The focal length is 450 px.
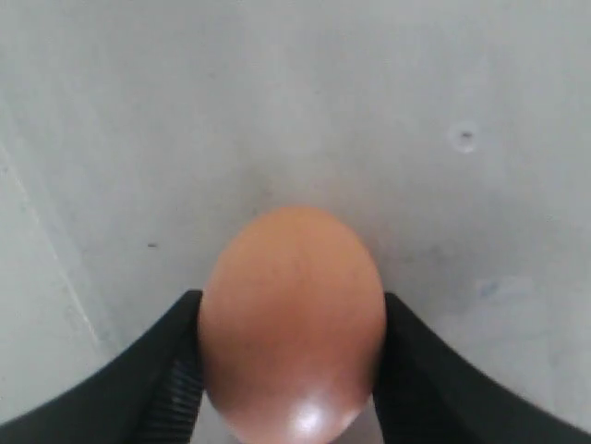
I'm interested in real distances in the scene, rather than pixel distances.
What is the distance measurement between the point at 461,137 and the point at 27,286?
0.431 feet

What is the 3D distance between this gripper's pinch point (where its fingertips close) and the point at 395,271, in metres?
0.031

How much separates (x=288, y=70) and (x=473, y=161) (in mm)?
49

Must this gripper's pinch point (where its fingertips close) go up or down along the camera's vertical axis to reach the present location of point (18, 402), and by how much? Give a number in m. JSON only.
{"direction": "down", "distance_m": 0.036}

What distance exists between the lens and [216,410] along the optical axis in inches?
3.88

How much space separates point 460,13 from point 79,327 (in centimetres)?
13.6

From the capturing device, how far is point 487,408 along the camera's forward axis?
0.070m

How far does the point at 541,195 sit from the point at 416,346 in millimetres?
50

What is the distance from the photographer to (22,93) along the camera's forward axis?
0.399 feet

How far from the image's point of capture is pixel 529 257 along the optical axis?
0.114m

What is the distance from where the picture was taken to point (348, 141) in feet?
0.369

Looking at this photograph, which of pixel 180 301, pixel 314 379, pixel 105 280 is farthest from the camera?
pixel 105 280

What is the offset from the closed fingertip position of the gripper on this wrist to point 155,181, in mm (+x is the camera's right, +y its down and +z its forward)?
(-37, -37, 3)

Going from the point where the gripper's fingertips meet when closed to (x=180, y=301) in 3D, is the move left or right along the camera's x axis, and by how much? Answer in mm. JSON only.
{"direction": "left", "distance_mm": 27}

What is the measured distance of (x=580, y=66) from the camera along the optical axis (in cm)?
10.0

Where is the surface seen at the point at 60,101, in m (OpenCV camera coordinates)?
(-0.061, -0.027, 0.121)

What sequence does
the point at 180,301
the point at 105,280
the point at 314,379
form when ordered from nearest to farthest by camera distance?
the point at 314,379 → the point at 180,301 → the point at 105,280

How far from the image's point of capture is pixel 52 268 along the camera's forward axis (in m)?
0.137

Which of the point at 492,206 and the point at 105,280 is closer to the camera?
the point at 492,206

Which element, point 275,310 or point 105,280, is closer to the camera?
point 275,310

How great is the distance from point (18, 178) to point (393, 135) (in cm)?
10.4

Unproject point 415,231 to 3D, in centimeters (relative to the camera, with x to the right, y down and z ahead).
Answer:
(3.1, 0.7, 11.7)

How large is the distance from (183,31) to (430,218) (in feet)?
0.250

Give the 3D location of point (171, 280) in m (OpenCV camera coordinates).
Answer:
(-0.035, 0.023, 0.132)

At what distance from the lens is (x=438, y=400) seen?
73 mm

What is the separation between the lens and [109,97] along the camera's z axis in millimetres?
118

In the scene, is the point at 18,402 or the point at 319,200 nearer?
the point at 319,200
